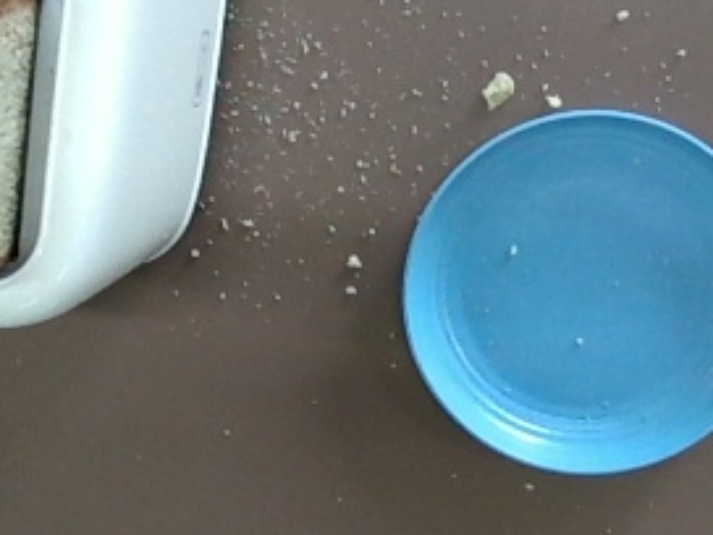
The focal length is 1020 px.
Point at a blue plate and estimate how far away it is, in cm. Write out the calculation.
Location: (593, 281)
Edges: (592, 111), (592, 473)
Apparent size = 473 − 111 = 362 px
Physical size ≈ 19.6 cm
Depth = focal length × physical size / apparent size = 1020 × 19.6 / 362 = 55.2 cm
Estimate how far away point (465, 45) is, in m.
0.535
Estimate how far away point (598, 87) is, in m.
0.536
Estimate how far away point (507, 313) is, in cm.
55.7
